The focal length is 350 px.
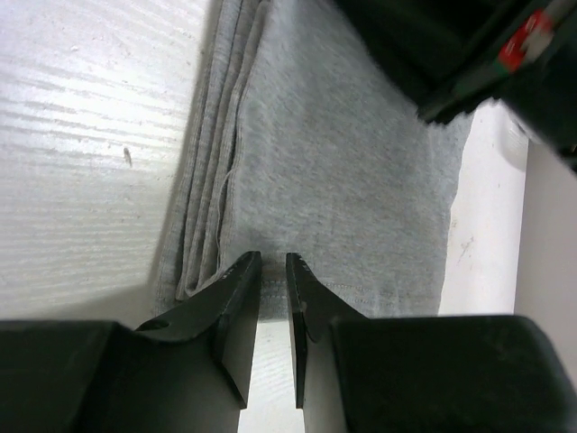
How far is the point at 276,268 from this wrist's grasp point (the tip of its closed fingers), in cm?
1.1

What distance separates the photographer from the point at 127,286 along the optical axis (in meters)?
0.12

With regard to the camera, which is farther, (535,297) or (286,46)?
(535,297)

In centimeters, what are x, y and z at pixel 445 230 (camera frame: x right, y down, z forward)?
(12.0, 0.7, 25.5)

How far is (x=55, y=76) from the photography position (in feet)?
0.33

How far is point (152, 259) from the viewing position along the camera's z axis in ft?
0.41

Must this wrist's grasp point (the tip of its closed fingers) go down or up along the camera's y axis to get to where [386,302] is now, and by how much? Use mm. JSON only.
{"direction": "down", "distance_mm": 32}

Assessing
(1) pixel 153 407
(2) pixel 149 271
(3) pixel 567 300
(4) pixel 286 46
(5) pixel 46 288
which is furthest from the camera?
(3) pixel 567 300

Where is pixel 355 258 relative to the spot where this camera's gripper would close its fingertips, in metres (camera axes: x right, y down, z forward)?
(0.045, 0.004, 0.043)

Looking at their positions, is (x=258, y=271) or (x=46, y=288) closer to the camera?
(x=46, y=288)

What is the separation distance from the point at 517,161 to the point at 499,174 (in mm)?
116

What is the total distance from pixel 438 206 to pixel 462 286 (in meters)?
0.20

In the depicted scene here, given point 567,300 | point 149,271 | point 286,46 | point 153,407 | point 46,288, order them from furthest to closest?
point 567,300, point 286,46, point 149,271, point 46,288, point 153,407

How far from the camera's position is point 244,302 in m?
0.10

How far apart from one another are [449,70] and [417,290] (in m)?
0.15

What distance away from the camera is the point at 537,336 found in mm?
34

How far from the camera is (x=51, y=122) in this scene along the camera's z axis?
3.93 inches

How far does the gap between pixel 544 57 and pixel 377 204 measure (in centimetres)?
10.3

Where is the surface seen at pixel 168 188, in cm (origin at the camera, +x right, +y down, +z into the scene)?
(-4.1, -1.2, 12.7)

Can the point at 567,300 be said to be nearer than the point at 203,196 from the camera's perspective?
No

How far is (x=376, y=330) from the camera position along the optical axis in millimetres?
33

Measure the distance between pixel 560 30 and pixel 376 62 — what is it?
6.7 centimetres

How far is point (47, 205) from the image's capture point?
101 mm

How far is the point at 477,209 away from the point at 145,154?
0.40 metres

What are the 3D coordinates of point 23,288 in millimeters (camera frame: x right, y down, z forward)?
(-73, 19, 98)

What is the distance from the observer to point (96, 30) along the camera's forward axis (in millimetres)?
106

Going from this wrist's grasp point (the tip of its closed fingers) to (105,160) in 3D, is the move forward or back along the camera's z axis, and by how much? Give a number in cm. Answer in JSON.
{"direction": "back", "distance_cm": 3.9}
